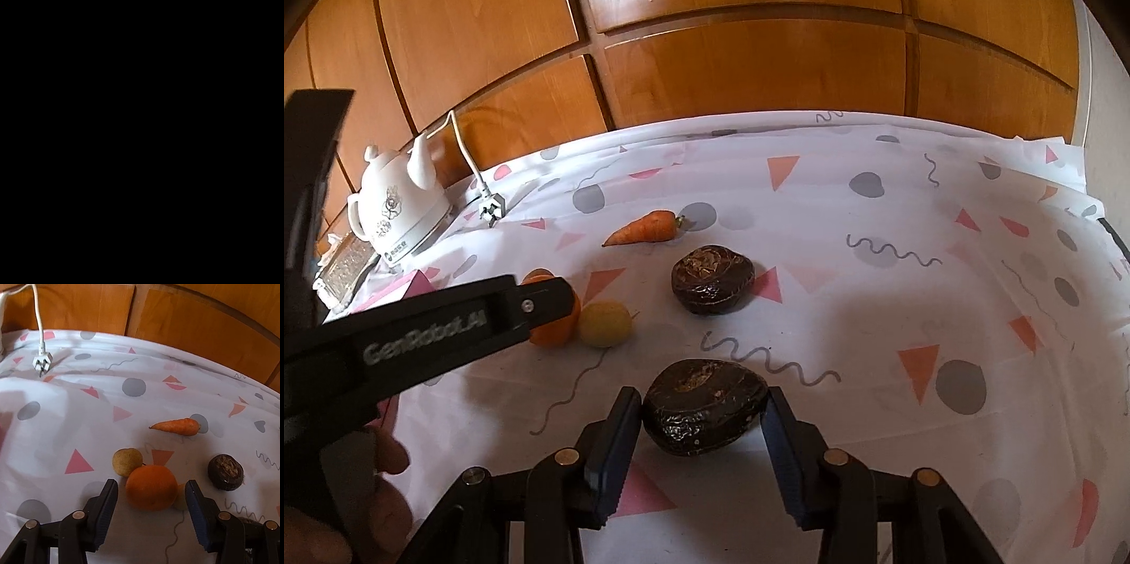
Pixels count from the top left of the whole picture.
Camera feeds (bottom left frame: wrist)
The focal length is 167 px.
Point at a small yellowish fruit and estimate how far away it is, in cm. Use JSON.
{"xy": [127, 461], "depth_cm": 13.5}
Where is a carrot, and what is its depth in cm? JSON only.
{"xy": [175, 426], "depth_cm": 19.1}
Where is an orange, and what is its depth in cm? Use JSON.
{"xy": [151, 487], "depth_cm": 11.3}
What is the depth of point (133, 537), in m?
0.12
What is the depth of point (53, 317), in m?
0.24
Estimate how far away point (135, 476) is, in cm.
11.9
